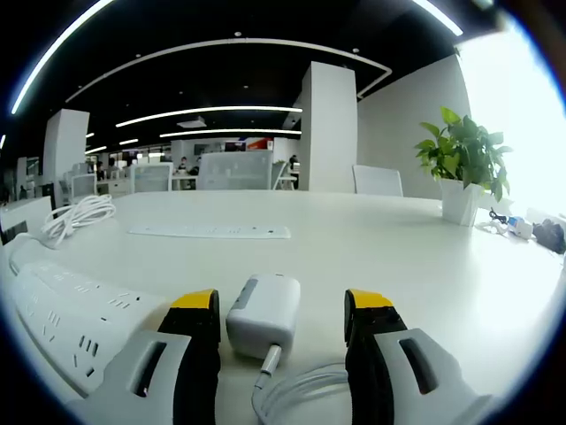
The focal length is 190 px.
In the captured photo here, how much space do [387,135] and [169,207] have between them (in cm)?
317.4

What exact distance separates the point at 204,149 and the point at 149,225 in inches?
195.73

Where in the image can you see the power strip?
(72, 310)

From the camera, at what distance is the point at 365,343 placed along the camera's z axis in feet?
0.19

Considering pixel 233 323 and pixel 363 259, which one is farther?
pixel 363 259

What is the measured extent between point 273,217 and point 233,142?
15.665 feet

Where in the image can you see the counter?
[370,249]

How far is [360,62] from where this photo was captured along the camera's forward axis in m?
2.02

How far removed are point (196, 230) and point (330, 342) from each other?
27.0cm

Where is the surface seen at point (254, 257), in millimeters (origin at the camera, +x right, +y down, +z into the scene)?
(-33, 53, 219)

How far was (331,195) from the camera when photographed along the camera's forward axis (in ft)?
2.50

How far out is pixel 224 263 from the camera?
0.20 meters

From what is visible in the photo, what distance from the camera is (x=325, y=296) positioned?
0.15 metres

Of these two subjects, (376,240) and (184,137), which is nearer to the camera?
(376,240)

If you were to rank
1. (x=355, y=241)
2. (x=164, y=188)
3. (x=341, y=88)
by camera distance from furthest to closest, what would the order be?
(x=341, y=88)
(x=164, y=188)
(x=355, y=241)

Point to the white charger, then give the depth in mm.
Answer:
[263,305], 90 mm

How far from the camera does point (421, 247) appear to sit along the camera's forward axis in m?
0.24

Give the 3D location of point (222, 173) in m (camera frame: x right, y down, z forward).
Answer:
(-0.363, -0.243, 1.096)

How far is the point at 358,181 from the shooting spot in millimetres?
1141

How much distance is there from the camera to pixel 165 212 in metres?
0.41
